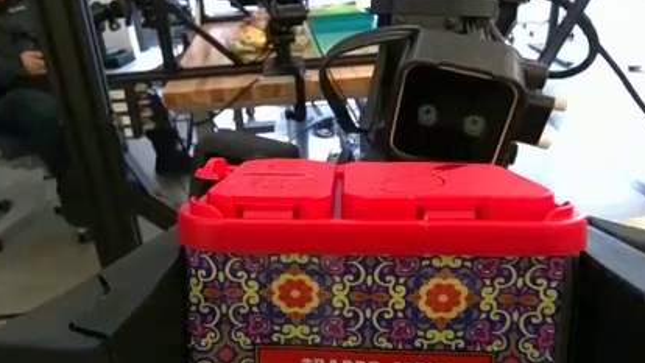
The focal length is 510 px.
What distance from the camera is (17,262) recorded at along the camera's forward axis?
216.3cm

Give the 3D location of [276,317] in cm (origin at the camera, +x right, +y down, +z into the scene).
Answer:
(-0.7, 2.0, 7.8)

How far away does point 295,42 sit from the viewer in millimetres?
1509

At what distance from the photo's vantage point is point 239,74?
163.4 centimetres

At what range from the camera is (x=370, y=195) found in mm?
80

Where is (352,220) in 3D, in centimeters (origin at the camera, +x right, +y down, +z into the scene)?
(0.5, 0.6, 7.6)

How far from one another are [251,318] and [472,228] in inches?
1.41

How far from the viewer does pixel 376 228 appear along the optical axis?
0.245 feet

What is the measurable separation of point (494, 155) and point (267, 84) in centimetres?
137.0

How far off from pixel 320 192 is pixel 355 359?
0.026 m

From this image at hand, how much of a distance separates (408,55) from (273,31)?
137.6cm

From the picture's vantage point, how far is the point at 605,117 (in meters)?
3.266

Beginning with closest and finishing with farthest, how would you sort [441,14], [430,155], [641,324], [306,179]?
1. [641,324]
2. [306,179]
3. [430,155]
4. [441,14]

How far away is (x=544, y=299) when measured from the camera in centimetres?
7.6

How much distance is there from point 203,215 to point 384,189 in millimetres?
29

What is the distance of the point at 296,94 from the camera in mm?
1502

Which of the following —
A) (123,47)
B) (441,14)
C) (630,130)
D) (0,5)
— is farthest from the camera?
(630,130)

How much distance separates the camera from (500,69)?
18.1 centimetres

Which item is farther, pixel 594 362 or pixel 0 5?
pixel 0 5

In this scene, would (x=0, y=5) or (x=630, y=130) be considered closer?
(x=0, y=5)

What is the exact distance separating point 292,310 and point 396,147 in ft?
0.458

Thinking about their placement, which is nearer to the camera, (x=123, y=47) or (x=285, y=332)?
(x=285, y=332)

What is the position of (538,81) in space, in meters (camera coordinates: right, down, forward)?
(0.087, -0.040, 0.201)
